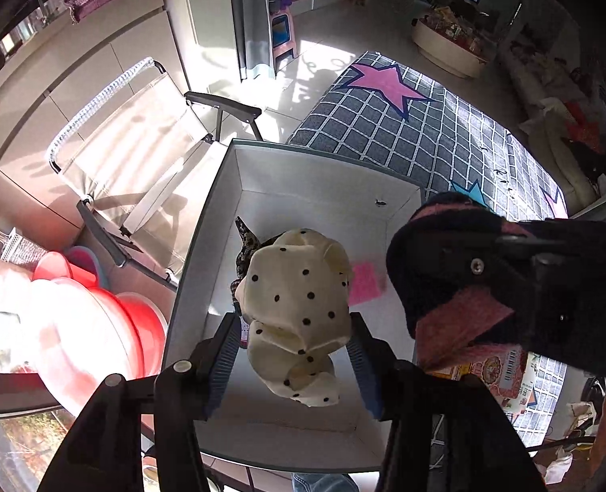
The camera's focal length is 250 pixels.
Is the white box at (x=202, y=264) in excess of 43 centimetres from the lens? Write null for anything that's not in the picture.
no
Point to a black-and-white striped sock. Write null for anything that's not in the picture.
null
